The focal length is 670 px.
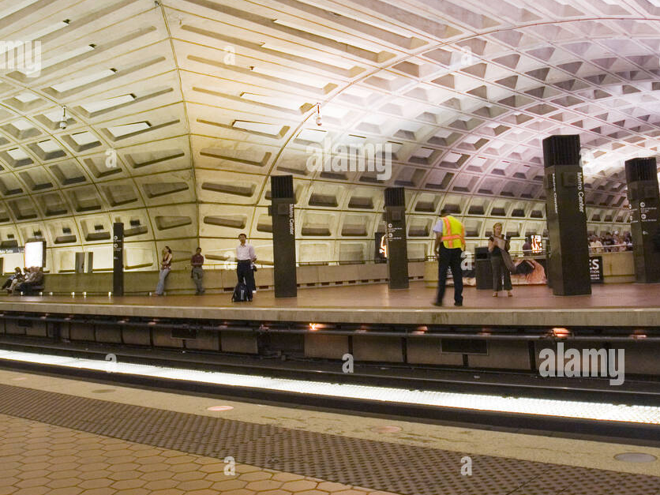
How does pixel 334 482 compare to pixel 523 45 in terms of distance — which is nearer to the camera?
pixel 334 482

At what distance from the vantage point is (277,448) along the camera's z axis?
530 centimetres

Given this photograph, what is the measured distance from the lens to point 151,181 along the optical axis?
3079 centimetres

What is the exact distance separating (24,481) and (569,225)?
10650 millimetres

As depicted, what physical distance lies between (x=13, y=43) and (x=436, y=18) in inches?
532

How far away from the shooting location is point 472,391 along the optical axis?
25.3 feet

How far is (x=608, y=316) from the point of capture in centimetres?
750

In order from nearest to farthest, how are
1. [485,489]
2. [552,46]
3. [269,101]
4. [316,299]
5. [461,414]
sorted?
[485,489] → [461,414] → [316,299] → [552,46] → [269,101]

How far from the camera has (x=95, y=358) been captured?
42.7 feet

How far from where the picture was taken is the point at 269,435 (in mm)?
5806

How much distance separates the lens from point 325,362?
10.2m

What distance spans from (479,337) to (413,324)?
1.23 metres

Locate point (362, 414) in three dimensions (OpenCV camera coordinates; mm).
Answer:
(335, 1669, 6886)

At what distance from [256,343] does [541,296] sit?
18.1ft

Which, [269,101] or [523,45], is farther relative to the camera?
[269,101]

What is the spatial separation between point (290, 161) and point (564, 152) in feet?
61.8

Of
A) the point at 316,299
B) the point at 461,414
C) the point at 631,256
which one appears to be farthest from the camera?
the point at 631,256

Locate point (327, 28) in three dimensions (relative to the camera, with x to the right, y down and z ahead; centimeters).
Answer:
(-8, -672, 2005)

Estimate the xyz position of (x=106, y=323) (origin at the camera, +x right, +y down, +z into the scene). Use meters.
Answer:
(-4.63, 1.55, 14.19)

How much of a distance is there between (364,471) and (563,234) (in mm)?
9319

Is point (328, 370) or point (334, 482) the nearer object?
point (334, 482)

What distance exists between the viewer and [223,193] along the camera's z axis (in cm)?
3074

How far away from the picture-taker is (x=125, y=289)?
81.0 feet
